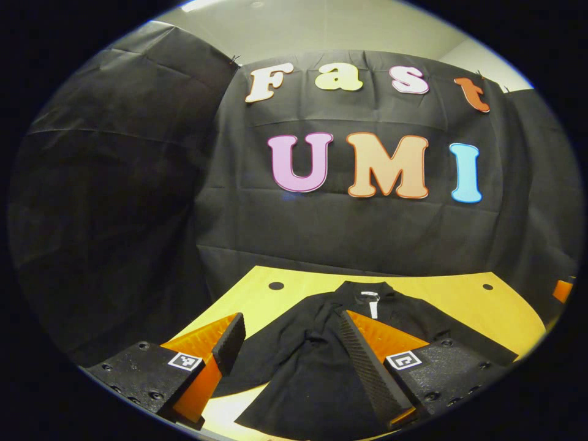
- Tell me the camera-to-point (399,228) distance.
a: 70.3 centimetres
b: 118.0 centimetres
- a
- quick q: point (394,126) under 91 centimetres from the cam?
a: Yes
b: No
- a
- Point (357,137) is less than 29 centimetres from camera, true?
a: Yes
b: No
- b
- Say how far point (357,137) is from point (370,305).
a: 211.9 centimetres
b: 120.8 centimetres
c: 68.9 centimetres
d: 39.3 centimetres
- c
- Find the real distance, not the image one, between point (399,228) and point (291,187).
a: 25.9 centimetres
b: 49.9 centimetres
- b
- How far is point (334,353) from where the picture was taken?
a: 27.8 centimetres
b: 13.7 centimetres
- a
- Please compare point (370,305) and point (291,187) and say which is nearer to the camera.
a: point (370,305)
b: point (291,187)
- a
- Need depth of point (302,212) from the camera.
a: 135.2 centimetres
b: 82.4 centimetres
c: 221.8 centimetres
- b
